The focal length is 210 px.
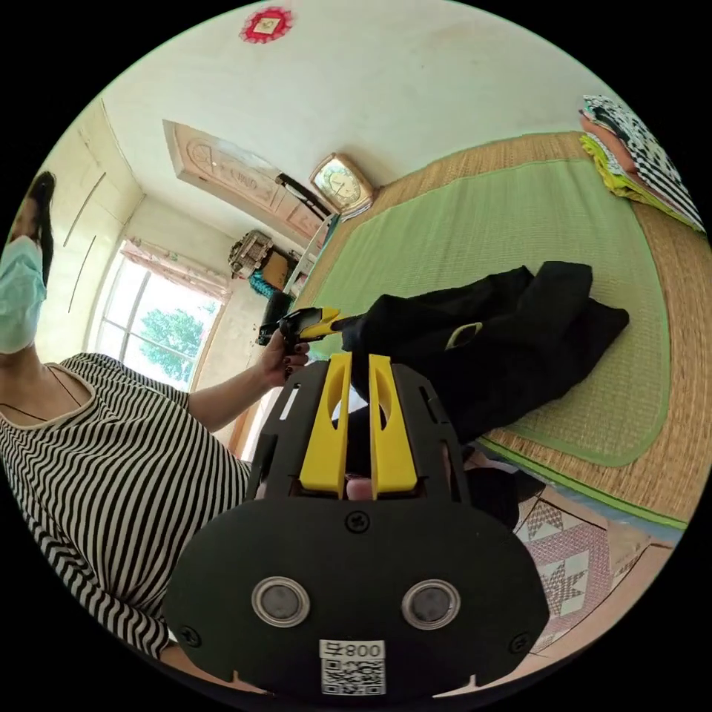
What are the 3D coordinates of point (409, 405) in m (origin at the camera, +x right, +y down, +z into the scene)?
(0.022, 0.019, 0.085)

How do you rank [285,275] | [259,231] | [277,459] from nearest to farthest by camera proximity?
[277,459], [259,231], [285,275]

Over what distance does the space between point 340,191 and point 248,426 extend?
3314 millimetres

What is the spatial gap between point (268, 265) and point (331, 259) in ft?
5.064

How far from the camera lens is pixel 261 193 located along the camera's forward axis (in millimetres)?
1314

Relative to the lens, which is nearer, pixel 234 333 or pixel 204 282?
pixel 204 282

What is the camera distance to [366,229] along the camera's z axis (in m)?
0.839

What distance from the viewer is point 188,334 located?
2366mm

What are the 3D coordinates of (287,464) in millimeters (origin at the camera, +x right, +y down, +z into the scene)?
(-24, 35, 62)

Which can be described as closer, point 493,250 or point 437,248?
point 493,250

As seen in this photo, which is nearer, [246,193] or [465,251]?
[465,251]

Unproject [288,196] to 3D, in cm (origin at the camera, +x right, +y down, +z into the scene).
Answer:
(-54.9, -129.1, 128.7)

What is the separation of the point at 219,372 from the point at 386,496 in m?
3.411

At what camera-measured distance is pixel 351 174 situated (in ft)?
2.615

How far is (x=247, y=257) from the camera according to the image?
1901mm

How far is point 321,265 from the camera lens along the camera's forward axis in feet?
3.578

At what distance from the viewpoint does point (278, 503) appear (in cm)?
4.7

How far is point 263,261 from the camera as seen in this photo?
208.2 centimetres

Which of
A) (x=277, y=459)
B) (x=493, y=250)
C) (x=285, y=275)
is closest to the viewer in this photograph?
(x=277, y=459)

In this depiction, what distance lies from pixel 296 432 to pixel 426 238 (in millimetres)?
613

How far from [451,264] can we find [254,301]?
299.2 cm

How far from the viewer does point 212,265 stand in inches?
89.13

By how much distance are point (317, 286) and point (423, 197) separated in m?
0.650
